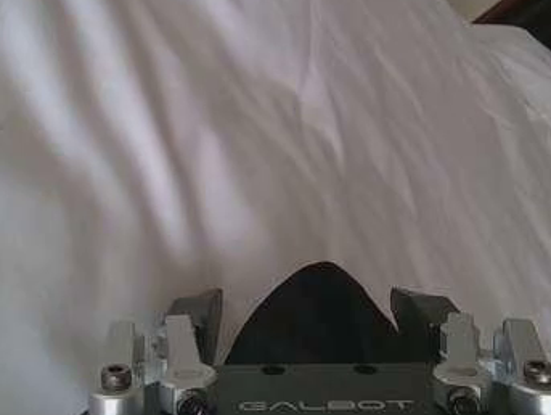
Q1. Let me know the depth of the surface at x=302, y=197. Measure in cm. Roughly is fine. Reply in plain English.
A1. In camera coordinates, the surface at x=302, y=197 has a depth of 29cm.

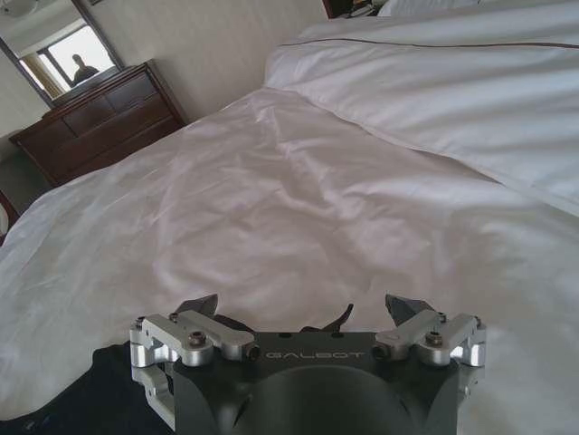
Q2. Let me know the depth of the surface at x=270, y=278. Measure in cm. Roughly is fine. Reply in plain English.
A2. In camera coordinates, the surface at x=270, y=278 has a depth of 46cm.

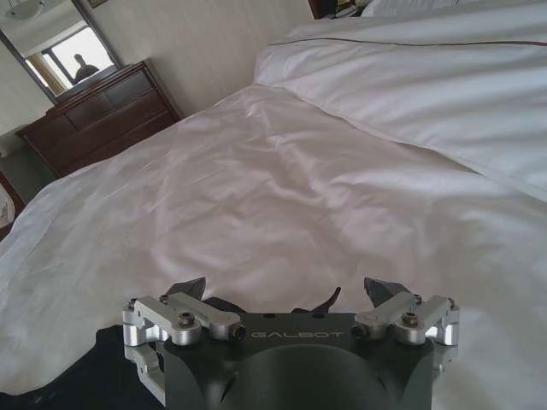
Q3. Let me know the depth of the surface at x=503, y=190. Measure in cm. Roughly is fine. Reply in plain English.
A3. In camera coordinates, the surface at x=503, y=190 has a depth of 36cm.

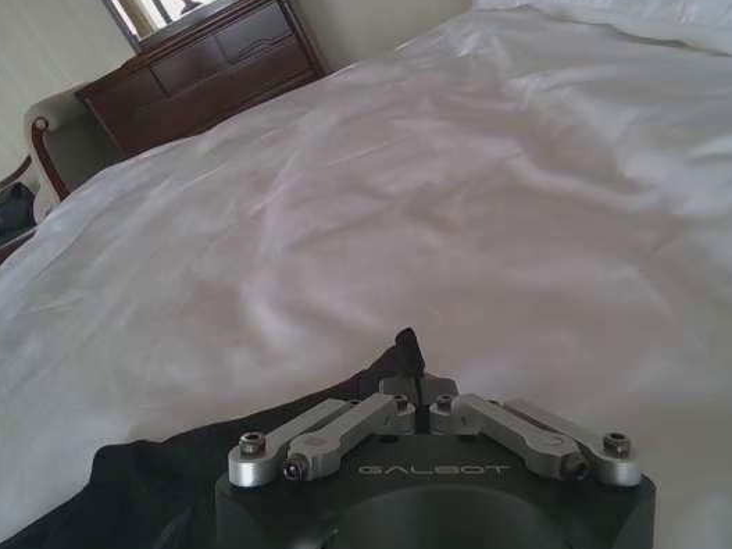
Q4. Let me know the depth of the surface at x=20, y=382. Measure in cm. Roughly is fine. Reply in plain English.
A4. In camera coordinates, the surface at x=20, y=382 has a depth of 49cm.

